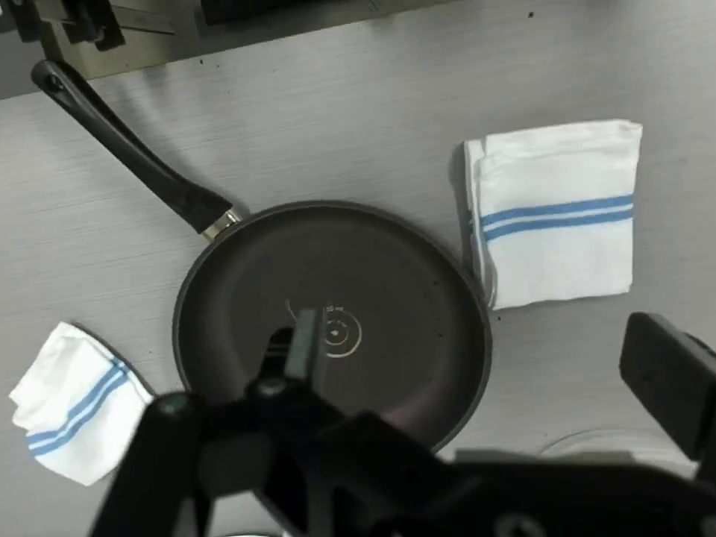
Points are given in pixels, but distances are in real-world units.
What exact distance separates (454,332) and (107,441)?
16.40 inches

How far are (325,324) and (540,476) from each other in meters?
0.498

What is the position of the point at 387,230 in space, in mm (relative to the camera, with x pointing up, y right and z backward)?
(36, 28, -519)

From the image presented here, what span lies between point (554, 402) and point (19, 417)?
23.64 inches

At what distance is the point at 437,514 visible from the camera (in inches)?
2.95

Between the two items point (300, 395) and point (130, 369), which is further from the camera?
point (130, 369)

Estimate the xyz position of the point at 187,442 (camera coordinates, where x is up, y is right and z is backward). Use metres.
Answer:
(-0.030, -0.029, -0.095)

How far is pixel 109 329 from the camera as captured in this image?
24.01 inches

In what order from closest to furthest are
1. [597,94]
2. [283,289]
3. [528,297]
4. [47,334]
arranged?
[597,94]
[528,297]
[283,289]
[47,334]

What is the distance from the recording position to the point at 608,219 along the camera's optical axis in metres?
0.502

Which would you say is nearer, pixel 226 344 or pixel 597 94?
pixel 597 94

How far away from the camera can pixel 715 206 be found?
20.06 inches

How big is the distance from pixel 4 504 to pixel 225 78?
62.8cm

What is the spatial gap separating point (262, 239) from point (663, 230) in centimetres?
39.2

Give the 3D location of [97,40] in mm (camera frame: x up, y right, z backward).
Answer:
(173, -197, -420)

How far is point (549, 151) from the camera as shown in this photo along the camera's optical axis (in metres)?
0.482

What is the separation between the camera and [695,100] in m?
0.476

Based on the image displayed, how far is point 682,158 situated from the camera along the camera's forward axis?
0.495 meters

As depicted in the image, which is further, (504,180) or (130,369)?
(130,369)

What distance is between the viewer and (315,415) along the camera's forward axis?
0.343ft

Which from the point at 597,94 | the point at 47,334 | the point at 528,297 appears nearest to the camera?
the point at 597,94

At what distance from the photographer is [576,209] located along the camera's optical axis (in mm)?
501

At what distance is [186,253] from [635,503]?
53.5cm
